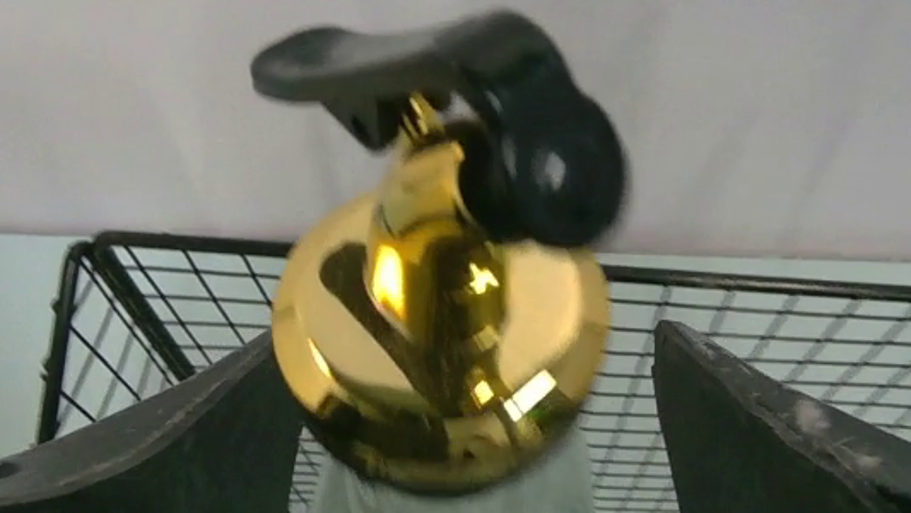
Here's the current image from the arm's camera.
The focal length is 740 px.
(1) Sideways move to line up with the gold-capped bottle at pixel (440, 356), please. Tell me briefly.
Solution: It comes to 0.2 inches left.
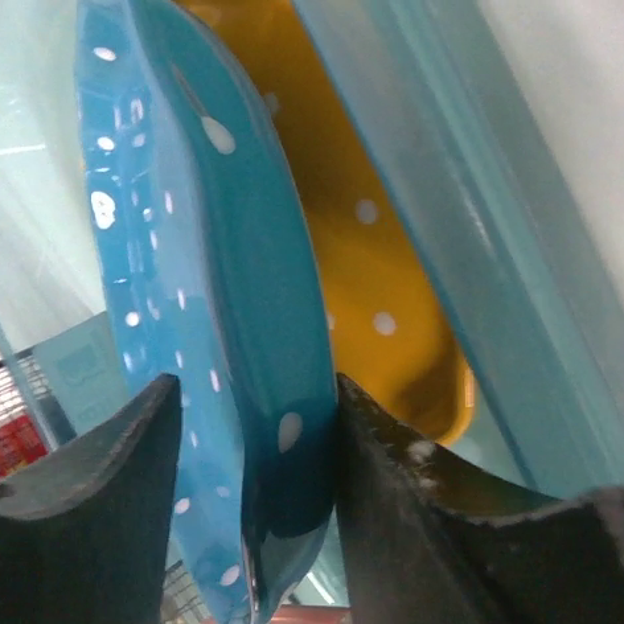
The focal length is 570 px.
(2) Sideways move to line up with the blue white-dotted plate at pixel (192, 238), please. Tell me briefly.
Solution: It comes to 0.5 inches left.
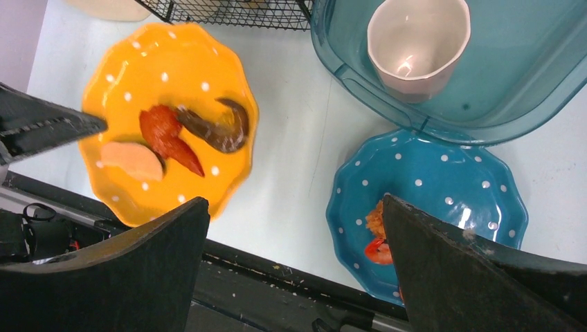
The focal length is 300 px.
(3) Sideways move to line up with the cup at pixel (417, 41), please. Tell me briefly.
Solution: It comes to 5.2 inches right.
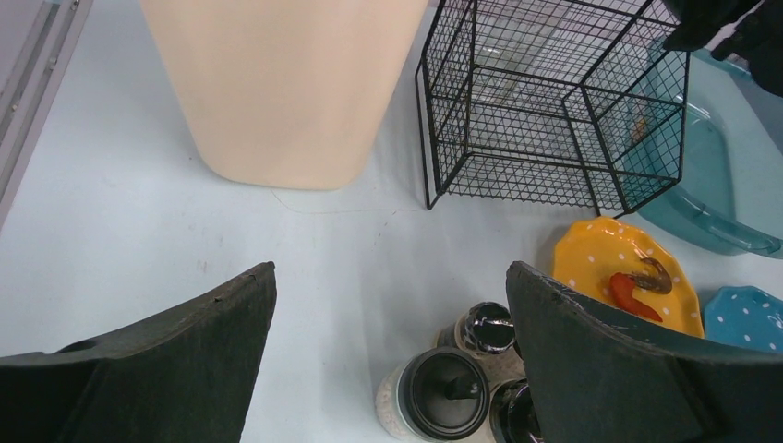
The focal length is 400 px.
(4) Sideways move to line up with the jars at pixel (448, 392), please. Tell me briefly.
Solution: It comes to 1.5 inches right.
